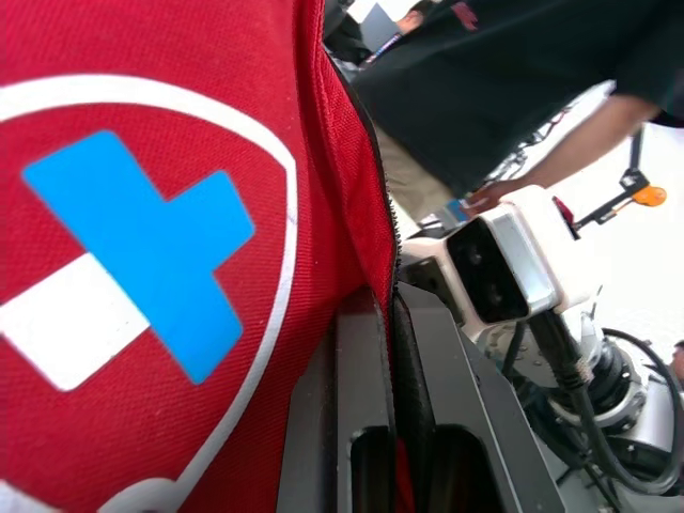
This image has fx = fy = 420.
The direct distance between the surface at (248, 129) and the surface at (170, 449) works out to six centimetres.
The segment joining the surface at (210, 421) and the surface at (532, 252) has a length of thirteen centimetres.
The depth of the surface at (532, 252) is sixteen centimetres.
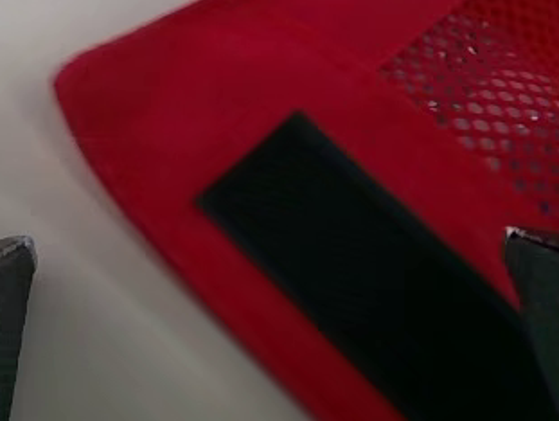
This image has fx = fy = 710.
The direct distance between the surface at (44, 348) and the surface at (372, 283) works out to five centimetres.
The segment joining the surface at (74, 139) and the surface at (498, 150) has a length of seven centimetres.
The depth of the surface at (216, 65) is twelve centimetres.
